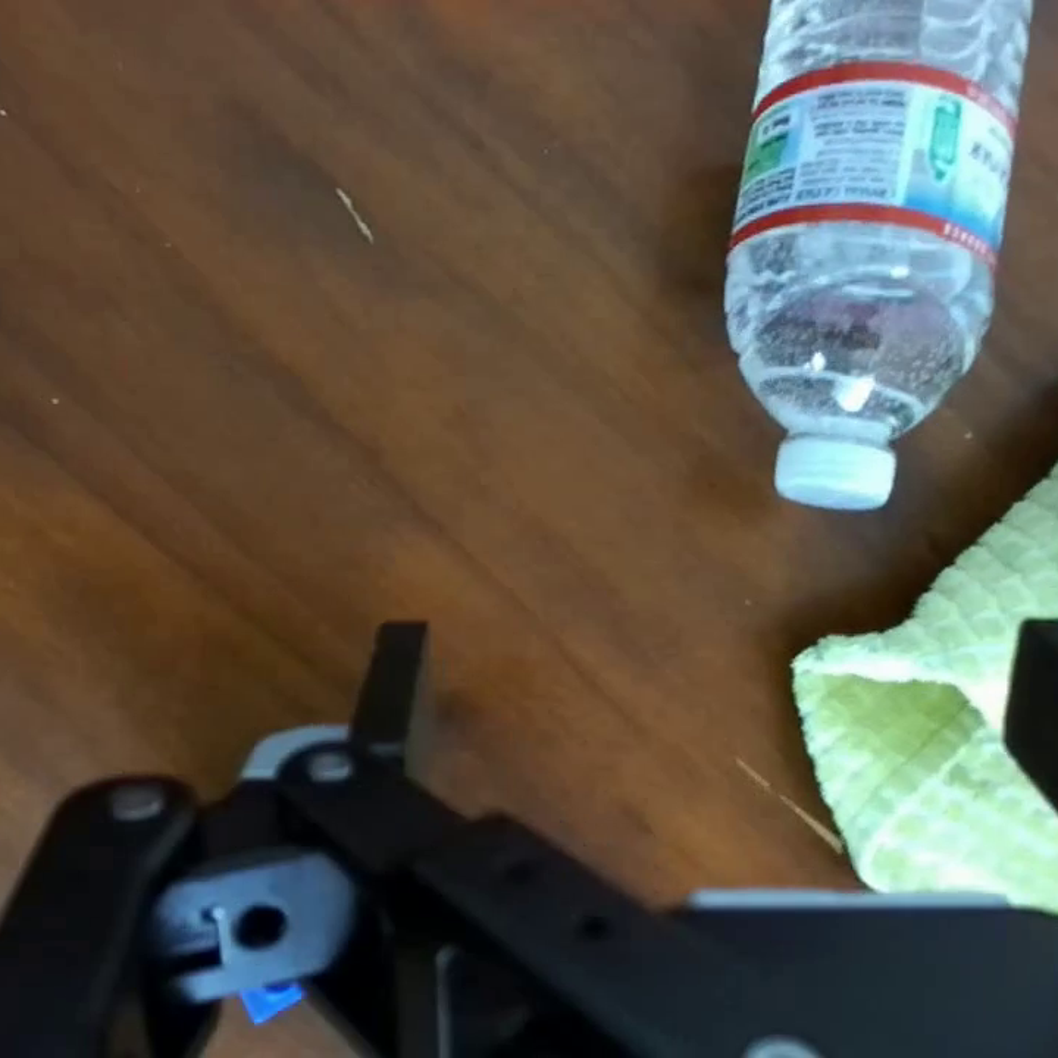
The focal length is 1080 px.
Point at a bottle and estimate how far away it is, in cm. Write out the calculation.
Position in the image: (882, 137)
Endpoints: (733, 228), (994, 262)
Apparent span = sqrt((994 - 733)^2 + (262 - 228)^2) = 263 px
Physical span ≈ 6.1 cm
Distance = focal length * physical span / apparent span = 1080 * 6.1 / 263 = 25.0 cm
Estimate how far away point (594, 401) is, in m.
0.287
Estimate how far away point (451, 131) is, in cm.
28.3
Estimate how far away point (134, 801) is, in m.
0.105
